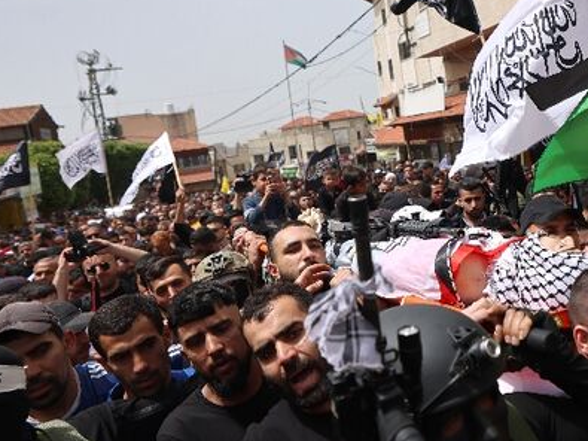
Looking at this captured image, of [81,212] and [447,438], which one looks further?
[81,212]

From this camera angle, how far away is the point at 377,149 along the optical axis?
134ft

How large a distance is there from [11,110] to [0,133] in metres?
2.37

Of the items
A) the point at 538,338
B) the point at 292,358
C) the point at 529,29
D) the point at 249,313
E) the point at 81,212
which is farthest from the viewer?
the point at 81,212

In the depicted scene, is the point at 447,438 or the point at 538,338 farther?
the point at 538,338

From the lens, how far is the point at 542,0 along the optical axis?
4154 mm

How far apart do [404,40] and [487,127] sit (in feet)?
102

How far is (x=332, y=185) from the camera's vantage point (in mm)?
10597

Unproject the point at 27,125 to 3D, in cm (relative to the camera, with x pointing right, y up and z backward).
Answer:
(-1780, 659, -5128)

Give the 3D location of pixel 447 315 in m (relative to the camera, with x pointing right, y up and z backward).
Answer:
(0.37, -0.23, -1.61)

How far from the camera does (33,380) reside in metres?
3.27

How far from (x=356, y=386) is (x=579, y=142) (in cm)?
268

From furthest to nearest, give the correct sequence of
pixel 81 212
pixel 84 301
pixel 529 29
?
pixel 81 212
pixel 84 301
pixel 529 29

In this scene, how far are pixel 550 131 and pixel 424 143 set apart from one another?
26175 mm

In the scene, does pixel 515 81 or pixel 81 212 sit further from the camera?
pixel 81 212

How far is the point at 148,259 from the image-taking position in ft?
19.5

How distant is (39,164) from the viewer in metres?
39.6

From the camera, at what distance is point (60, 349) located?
3368mm

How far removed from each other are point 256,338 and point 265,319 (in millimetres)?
76

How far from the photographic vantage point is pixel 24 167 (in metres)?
10.7

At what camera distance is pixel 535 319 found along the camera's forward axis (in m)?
1.77

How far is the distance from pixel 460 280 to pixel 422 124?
2433 centimetres

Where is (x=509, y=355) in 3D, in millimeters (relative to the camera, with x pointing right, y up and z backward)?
(599, -376, -1842)
